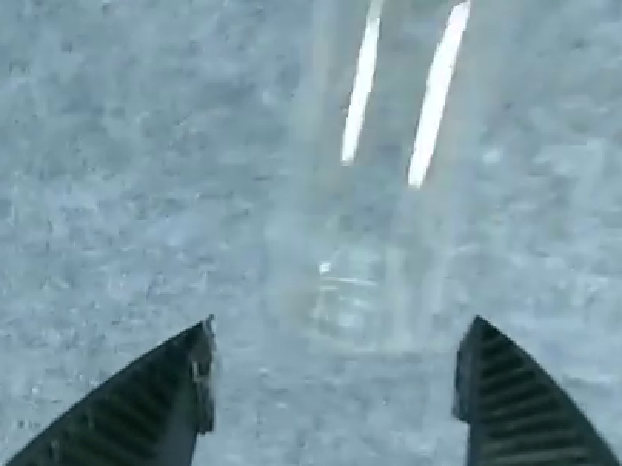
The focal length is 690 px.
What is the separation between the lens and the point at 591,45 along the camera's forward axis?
17.0 cm

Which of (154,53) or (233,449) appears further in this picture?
(233,449)

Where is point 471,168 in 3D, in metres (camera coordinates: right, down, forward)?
(0.041, -0.016, 0.181)

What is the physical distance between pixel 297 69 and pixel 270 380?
9.1 centimetres

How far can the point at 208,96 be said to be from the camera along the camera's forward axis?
0.572 feet

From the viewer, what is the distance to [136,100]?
0.175 meters

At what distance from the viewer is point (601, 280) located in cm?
19.2

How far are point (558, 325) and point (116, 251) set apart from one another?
123 millimetres

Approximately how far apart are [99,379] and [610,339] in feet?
0.482

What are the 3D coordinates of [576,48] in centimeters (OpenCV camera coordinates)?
(6.2, -4.3, 17.0)

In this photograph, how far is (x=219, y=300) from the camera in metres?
0.196

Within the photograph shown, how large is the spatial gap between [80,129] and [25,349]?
0.236 feet

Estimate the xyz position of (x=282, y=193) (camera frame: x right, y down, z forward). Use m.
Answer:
(-0.008, -0.011, 0.184)

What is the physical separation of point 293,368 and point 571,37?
0.371 feet

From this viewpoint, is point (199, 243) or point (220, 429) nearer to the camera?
point (199, 243)

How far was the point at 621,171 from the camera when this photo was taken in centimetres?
18.1

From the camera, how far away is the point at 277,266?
0.629 ft

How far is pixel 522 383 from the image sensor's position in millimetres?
109

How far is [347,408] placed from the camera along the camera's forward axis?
20.8cm

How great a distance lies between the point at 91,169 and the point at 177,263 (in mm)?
35

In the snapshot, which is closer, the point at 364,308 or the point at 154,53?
the point at 154,53
